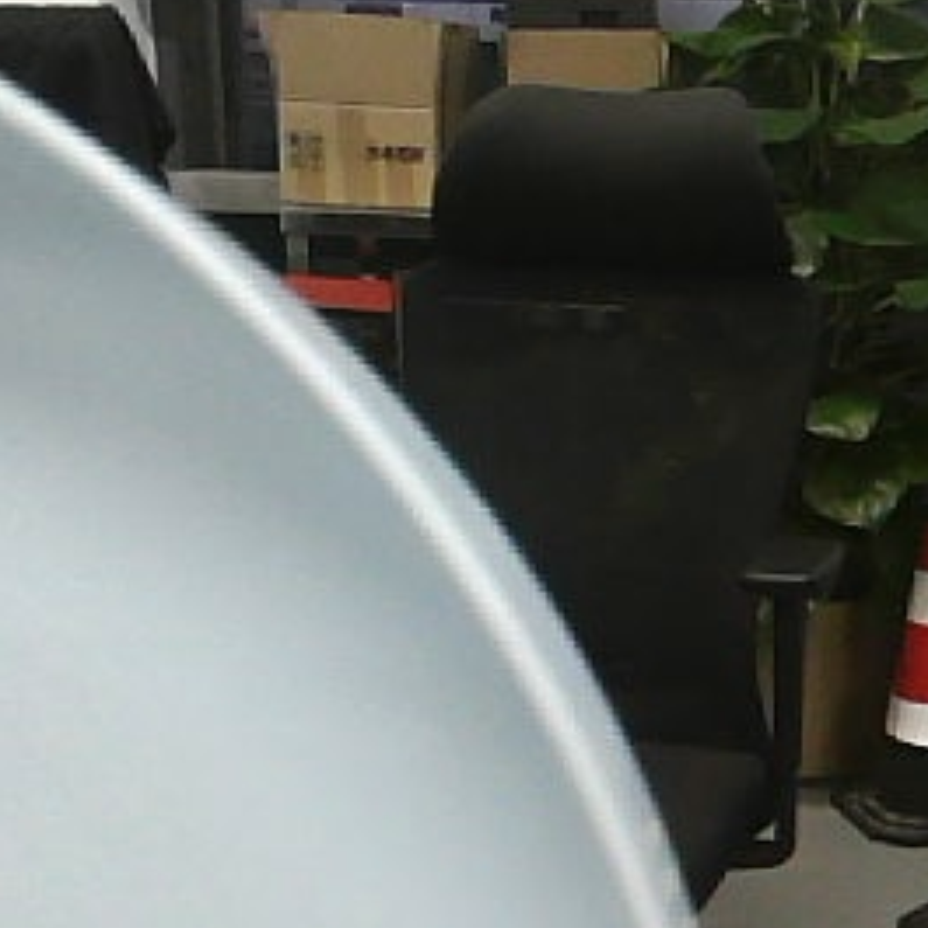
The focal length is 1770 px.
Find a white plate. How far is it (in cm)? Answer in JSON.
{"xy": [124, 810], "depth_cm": 14.7}
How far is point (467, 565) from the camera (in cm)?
11.1
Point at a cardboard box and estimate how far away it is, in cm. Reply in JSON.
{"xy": [372, 92], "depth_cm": 294.6}
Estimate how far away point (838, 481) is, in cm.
273.1
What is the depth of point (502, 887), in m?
0.14
